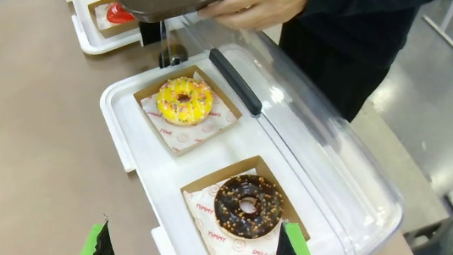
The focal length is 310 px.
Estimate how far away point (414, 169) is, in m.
1.422
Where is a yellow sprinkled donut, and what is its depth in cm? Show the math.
Location: (185, 98)
Opposite edges: (157, 101), (212, 101)
Size in pixels = 212 − 157 = 55 px
Actual size ≈ 9.3 cm
Distance = focal length × actual size / size in pixels = 310 × 9.3 / 55 = 52.4 cm
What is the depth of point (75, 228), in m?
0.427
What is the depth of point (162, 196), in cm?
44.2
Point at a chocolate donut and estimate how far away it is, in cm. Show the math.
Location: (249, 187)
Opposite edges: (214, 206), (282, 206)
Size in pixels = 282 − 214 = 68 px
Actual size ≈ 9.2 cm
Distance = focal length × actual size / size in pixels = 310 × 9.2 / 68 = 41.9 cm
